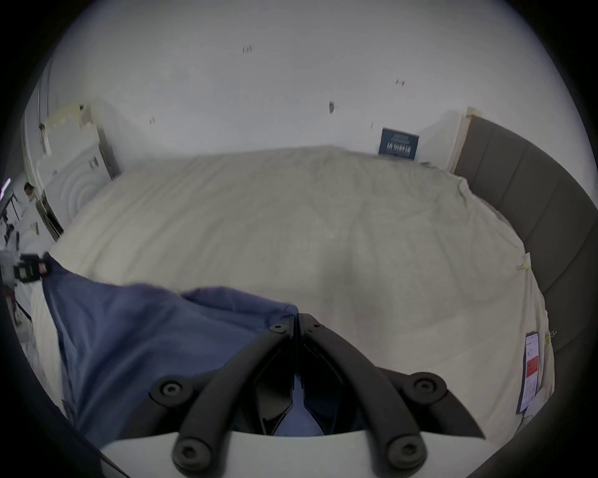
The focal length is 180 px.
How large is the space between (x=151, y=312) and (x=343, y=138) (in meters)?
0.818

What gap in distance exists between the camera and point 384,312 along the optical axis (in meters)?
0.203

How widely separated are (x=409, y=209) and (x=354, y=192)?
0.452 feet

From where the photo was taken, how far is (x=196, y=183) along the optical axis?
1.562ft

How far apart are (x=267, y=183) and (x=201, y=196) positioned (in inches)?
7.08

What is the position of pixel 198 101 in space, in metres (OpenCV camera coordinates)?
(-0.474, -0.648, 0.574)

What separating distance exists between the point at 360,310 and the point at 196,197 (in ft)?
1.483

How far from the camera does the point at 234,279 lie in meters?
0.246

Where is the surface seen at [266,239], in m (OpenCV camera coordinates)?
(-0.057, 0.001, 0.299)

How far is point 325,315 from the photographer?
208 mm

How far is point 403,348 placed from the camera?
16.7cm

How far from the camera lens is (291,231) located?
0.311 m

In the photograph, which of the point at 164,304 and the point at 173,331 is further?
the point at 164,304

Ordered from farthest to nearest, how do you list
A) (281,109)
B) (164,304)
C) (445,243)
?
(281,109), (445,243), (164,304)

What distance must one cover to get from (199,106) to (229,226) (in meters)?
0.740

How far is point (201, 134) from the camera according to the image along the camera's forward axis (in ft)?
2.296

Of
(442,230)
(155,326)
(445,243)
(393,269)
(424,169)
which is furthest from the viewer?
(424,169)

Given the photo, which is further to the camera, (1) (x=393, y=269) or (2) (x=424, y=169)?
(2) (x=424, y=169)

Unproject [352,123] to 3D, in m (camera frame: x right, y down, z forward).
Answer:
(0.219, -0.477, 0.604)

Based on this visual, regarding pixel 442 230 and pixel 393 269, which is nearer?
pixel 393 269

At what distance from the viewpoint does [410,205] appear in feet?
1.193

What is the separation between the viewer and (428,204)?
1.199ft

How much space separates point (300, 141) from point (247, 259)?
630 mm
